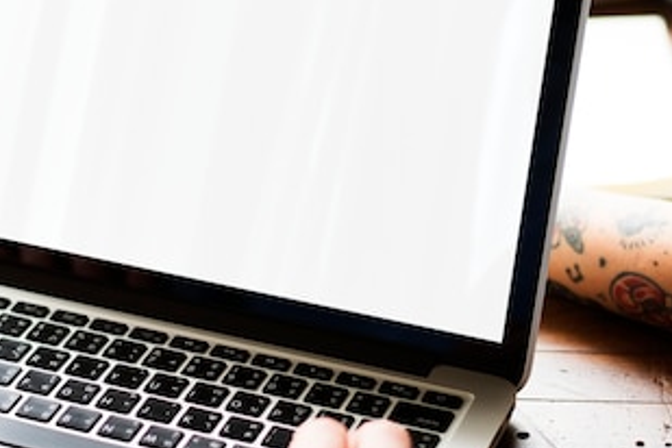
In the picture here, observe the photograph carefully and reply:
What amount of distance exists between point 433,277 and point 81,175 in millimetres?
193

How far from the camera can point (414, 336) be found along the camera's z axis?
2.46ft

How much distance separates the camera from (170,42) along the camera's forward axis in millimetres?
772

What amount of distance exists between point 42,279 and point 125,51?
0.43 ft

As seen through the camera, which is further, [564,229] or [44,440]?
[564,229]

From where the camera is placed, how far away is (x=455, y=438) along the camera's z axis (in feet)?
2.34

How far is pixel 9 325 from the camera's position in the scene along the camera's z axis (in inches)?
30.5

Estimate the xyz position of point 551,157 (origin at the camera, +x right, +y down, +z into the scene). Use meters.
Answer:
(0.10, -0.03, 0.72)

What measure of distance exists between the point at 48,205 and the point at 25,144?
35 millimetres

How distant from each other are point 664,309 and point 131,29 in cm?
32

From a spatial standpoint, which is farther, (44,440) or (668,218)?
(668,218)

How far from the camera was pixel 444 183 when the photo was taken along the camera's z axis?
2.42ft

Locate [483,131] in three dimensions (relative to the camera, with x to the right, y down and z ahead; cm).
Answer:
(7, -4, 73)

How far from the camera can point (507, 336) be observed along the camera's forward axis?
74cm

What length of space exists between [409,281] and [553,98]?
0.37 feet

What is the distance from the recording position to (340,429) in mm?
665

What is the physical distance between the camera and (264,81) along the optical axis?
0.76m

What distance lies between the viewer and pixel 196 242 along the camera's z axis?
78 centimetres

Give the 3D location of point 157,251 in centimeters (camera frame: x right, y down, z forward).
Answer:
(-9, 1, 78)

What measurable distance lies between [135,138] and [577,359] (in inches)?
10.3
